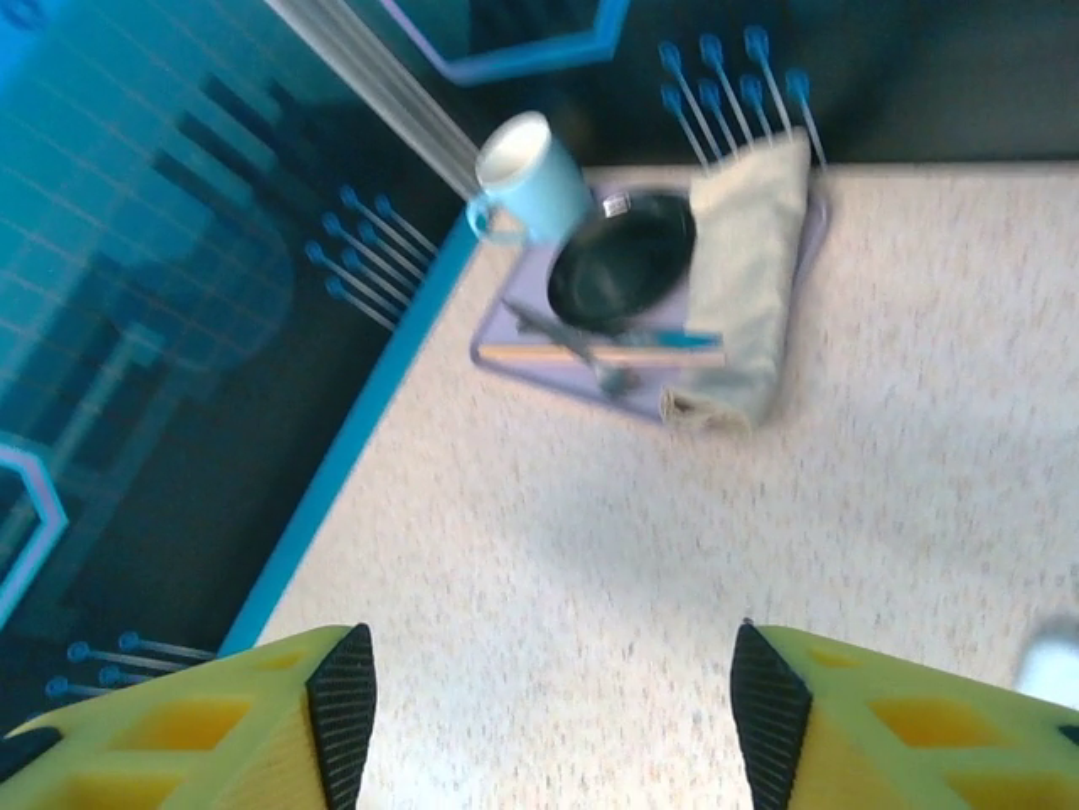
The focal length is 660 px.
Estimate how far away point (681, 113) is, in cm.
56.3
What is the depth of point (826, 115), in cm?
48.9
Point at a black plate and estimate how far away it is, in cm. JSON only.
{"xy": [628, 257], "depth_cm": 59.4}
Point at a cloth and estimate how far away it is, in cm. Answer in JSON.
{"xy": [747, 206], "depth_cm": 51.9}
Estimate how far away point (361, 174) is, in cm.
73.7
